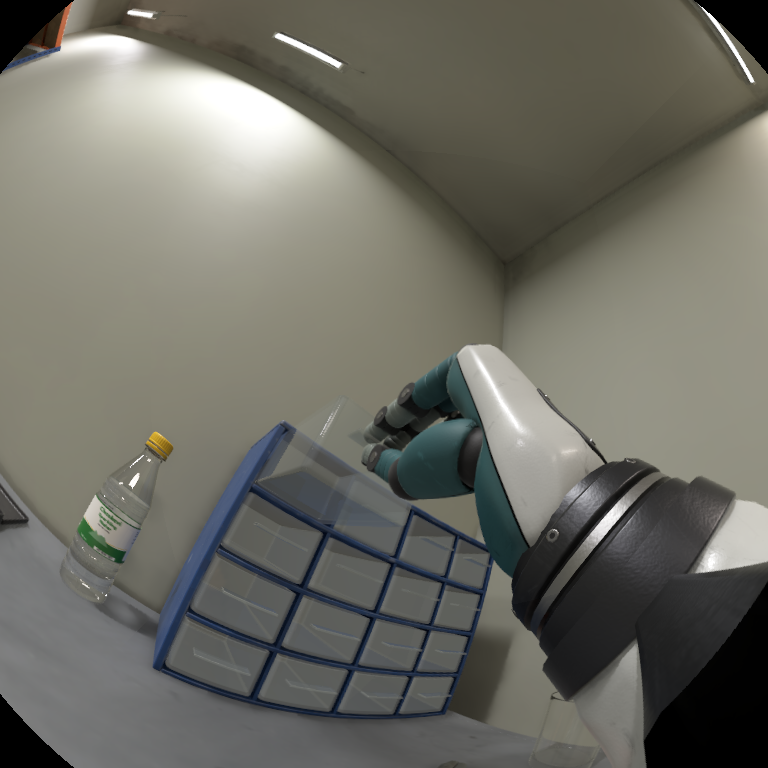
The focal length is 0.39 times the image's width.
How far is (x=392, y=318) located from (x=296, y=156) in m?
0.707

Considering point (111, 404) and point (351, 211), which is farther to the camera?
point (351, 211)

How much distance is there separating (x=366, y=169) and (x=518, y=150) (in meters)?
0.817

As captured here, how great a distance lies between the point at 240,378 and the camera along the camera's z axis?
0.457 metres

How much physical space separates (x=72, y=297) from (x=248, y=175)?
573 millimetres

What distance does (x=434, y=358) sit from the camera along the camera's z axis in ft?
2.614

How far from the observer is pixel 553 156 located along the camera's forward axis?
103.3 centimetres

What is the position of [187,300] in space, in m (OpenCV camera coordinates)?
(-0.350, -0.149, 0.435)

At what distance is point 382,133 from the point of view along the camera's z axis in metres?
1.239

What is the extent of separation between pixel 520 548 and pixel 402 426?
124 mm

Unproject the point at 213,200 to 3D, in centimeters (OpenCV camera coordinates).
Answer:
(-40.6, -43.7, 53.3)

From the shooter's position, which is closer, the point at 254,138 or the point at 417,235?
the point at 254,138

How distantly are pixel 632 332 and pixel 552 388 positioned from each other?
0.292m

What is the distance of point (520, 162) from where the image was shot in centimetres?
113.2

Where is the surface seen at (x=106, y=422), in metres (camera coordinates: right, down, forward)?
(-0.399, 0.055, 0.293)

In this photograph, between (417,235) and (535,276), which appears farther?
(535,276)

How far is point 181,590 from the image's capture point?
0.195m

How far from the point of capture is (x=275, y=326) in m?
0.534

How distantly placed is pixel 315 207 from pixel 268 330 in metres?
0.466

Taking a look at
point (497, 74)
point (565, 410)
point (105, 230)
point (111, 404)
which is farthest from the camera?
point (497, 74)

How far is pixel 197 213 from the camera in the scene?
496 mm

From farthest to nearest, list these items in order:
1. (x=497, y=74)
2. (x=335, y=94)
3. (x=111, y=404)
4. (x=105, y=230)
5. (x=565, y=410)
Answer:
(x=335, y=94), (x=497, y=74), (x=565, y=410), (x=105, y=230), (x=111, y=404)

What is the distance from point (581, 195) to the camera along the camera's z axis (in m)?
1.117
